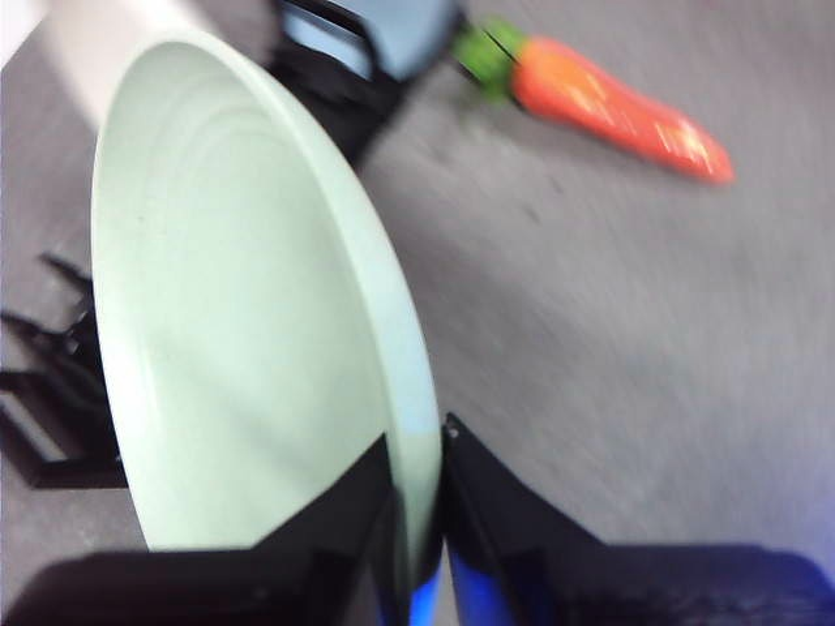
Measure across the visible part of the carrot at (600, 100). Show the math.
True span ~ 18.5 cm
Endpoints: (458, 42), (724, 151)
Span in the image = sqrt((724 - 458)**2 + (151 - 42)**2) = 287 px
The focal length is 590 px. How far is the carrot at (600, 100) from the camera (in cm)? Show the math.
Distance from the camera = focal length * true span / span in the image = 590 * 18.5 / 287 = 38.0 cm
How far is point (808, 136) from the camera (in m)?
0.339
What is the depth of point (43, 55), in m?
0.565
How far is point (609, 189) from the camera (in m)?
0.364
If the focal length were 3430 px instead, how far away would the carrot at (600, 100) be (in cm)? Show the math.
Distance from the camera = focal length * true span / span in the image = 3430 * 18.5 / 287 = 221.1 cm
